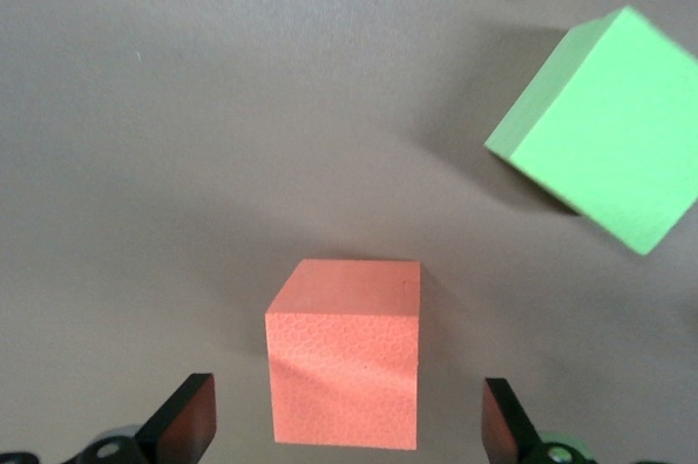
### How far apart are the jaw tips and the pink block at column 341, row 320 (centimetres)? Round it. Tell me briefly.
approx 3 centimeters

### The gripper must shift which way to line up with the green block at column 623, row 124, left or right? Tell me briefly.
Right, judging by the image.

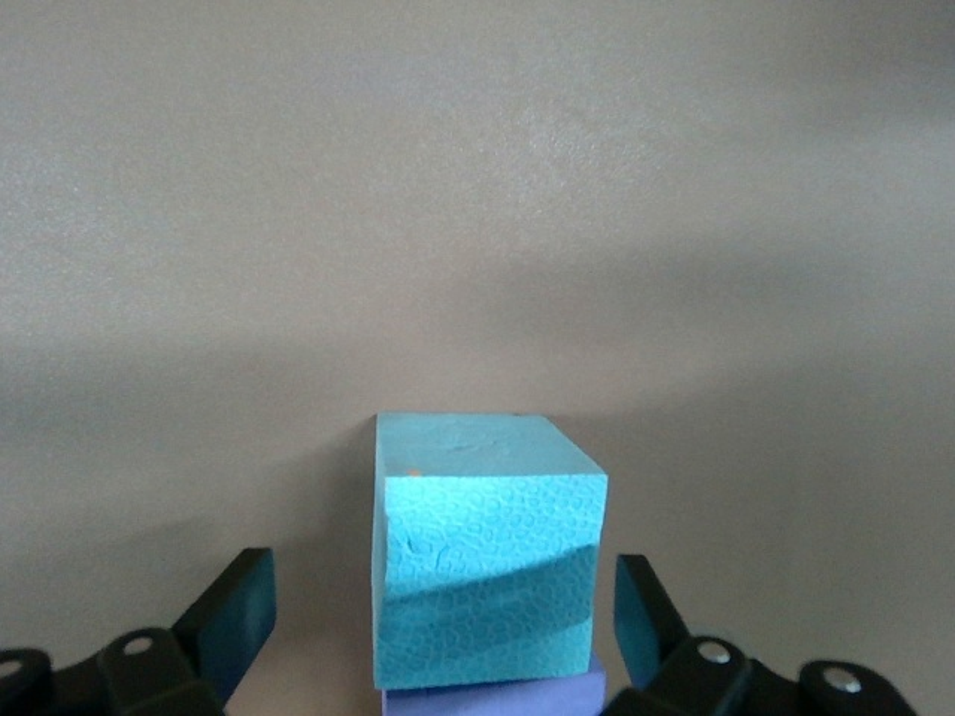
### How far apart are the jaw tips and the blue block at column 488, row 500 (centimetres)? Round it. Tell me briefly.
approx 4 centimeters

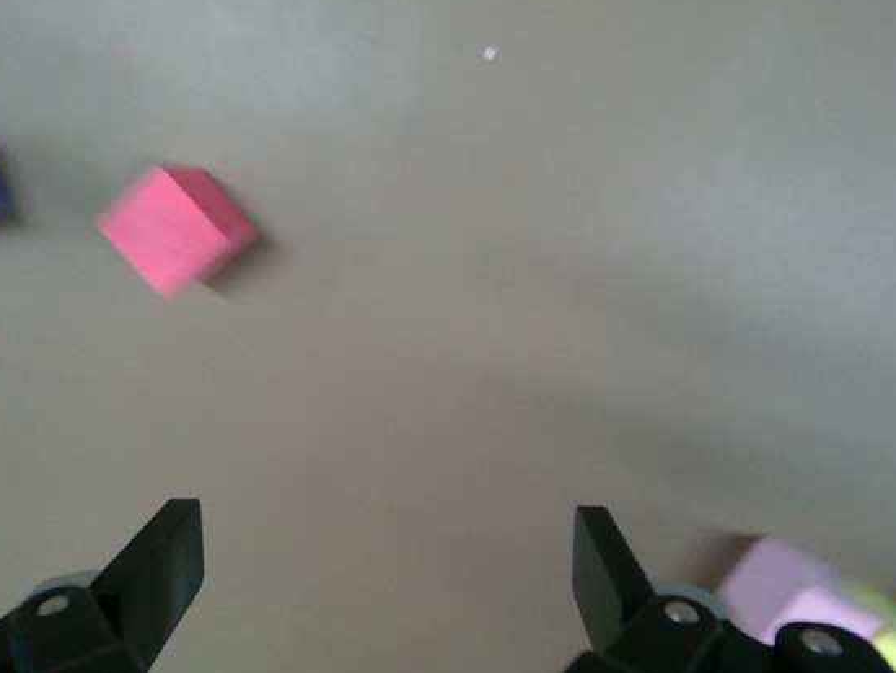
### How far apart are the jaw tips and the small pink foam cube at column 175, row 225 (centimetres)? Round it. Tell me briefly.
approx 30 centimeters

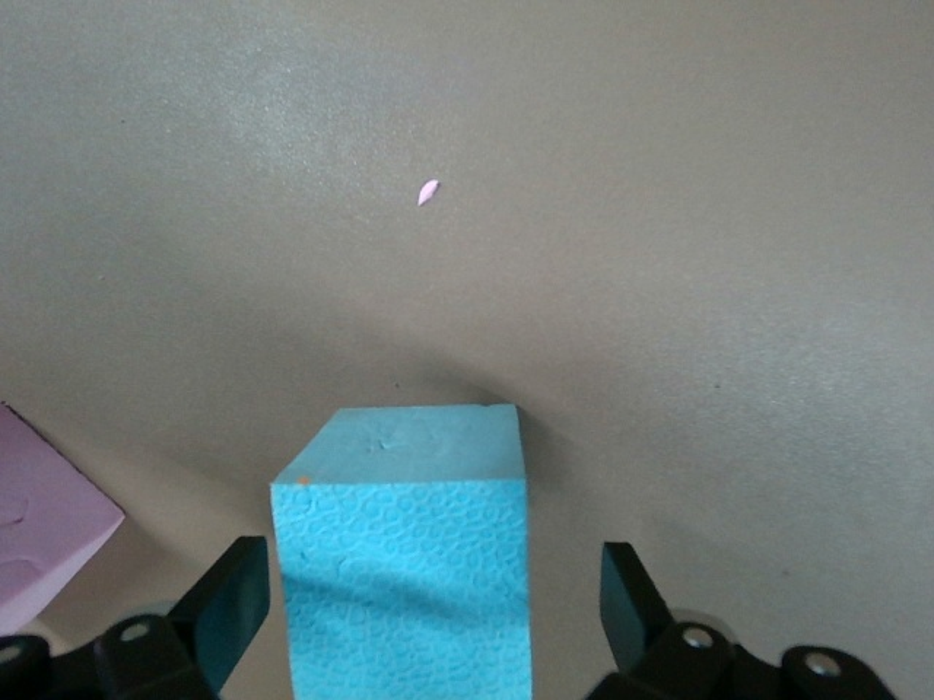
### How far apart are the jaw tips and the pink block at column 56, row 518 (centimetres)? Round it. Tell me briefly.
approx 12 centimeters

